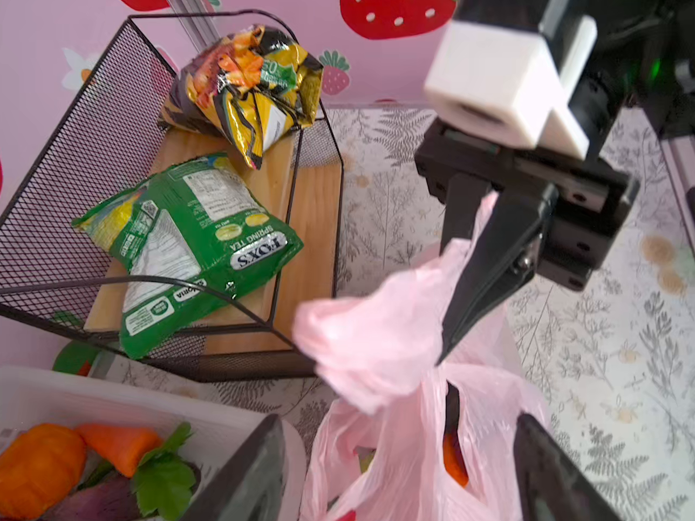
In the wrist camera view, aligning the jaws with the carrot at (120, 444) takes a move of 26 cm left and 24 cm down.
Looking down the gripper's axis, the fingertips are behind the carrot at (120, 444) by 16 cm.
